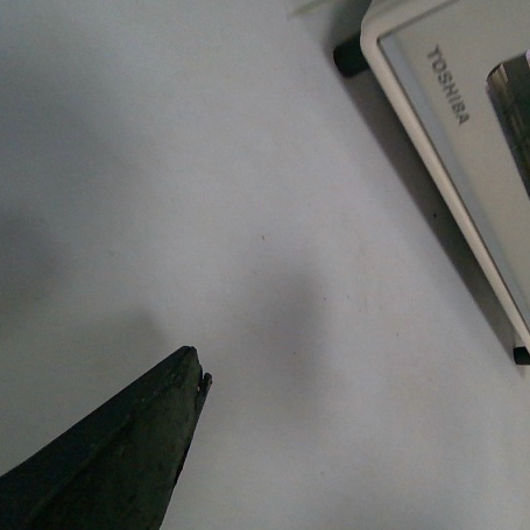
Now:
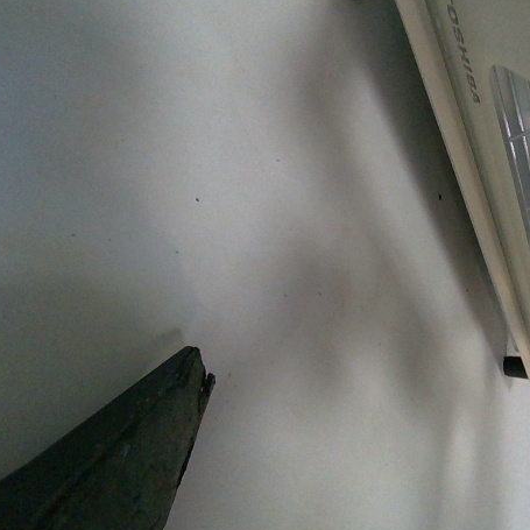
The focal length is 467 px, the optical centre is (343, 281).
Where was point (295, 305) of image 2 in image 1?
[325, 307]
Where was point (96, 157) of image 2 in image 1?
[189, 215]
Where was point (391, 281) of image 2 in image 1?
[400, 286]
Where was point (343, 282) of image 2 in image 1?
[360, 289]
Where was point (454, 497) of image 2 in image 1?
[478, 471]
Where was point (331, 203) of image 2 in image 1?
[344, 228]
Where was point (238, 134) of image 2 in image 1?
[273, 186]
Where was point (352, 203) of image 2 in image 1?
[361, 226]
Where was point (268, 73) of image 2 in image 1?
[288, 139]
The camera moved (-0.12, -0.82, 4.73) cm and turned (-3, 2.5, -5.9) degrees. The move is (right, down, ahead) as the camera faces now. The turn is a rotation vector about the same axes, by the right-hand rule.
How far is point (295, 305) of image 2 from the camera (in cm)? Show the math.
Match in image 1: (325, 307)
Lens distortion: small
Corrected for the turn = (325, 307) rotated by (3, -2.5, 5.9) degrees = (303, 280)
Shift in y = 280 - 305 = -25 px
Pixels from centre = 280 - 281 = -1 px
Depth = (focal length × move down - pixels from centre × move ahead) / shift = (467 × (-0.82) - (-1) × 4.73) / (-25) = (-382.94 - (-4.73)) / (-25) = -378.21 / (-25) = 15.1 cm
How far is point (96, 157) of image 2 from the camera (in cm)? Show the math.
Match in image 1: (189, 215)
Lens distortion: small
Corrected for the turn = (189, 215) rotated by (3, -2.5, 5.9) degrees = (174, 172)
Shift in x = 174 - 96 = 78 px
Pixels from centre = 174 - 343 = -169 px
Depth = (focal length × move right - pixels from centre × move ahead) / shift = (467 × (-0.12) - (-169) × 4.73) / 78 = (-56.04 - (-799.37)) / 78 = 743.33 / 78 = 9.5 cm
